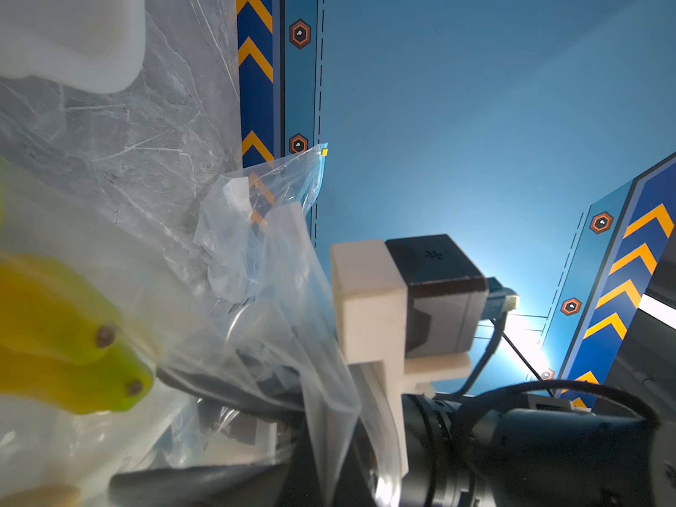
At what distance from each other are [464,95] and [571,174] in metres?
0.28

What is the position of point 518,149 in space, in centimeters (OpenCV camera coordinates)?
(38.0, -20.6, 61.2)

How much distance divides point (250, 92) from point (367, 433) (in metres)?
0.65

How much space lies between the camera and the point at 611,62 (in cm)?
55.7

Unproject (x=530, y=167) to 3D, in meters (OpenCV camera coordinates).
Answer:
(0.411, -0.173, 0.622)

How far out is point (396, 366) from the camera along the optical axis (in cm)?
10.5

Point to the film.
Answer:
[315, 351]

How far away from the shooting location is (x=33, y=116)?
0.19 metres

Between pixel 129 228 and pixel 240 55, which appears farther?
pixel 240 55

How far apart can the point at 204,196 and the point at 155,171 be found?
11.7cm

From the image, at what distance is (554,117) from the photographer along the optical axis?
1.936 ft

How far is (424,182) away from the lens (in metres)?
0.64

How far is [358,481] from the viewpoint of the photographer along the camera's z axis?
0.205 feet

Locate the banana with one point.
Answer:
[39, 333]

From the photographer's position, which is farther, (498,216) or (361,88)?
(498,216)

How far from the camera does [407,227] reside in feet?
2.21

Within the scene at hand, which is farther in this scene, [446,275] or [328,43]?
[328,43]

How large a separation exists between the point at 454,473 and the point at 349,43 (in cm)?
64.7

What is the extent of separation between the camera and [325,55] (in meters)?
0.57
